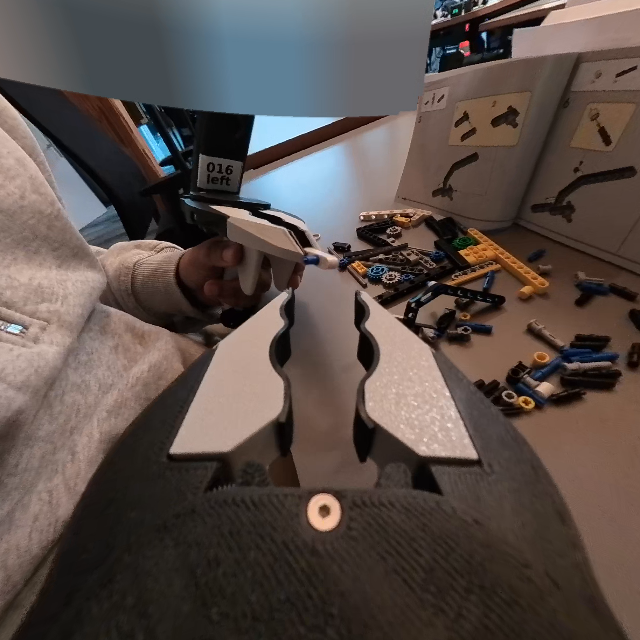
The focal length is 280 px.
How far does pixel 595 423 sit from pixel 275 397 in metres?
0.175

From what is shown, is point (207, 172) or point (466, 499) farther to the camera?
point (207, 172)

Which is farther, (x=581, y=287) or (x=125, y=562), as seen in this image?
(x=581, y=287)

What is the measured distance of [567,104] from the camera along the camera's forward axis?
21.6 cm

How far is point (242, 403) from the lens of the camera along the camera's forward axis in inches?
2.96

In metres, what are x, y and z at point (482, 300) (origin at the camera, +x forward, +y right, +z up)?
(0.211, 0.123, 0.015)

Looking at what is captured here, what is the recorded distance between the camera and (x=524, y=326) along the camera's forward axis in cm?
19.8

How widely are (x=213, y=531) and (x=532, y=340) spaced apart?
0.706 ft

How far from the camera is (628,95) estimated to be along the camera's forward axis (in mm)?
184

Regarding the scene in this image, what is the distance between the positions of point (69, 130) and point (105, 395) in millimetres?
1150

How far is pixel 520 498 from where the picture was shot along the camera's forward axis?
0.055 meters

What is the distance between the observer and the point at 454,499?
55mm

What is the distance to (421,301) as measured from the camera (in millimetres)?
209

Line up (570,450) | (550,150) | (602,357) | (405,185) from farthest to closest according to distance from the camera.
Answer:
(405,185) → (550,150) → (602,357) → (570,450)

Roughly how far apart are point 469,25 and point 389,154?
236.4 cm

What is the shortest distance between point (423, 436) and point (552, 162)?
0.291 meters

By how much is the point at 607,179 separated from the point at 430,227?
144 millimetres

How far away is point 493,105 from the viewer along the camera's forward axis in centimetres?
23.9

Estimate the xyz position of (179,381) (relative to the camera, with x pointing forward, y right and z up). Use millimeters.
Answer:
(82, -40, -18)

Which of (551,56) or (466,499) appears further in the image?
(551,56)

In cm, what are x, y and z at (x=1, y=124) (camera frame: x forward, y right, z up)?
(20.7, -23.0, 14.1)

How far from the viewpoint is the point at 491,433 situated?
2.64 inches

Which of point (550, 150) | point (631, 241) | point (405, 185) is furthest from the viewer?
point (405, 185)
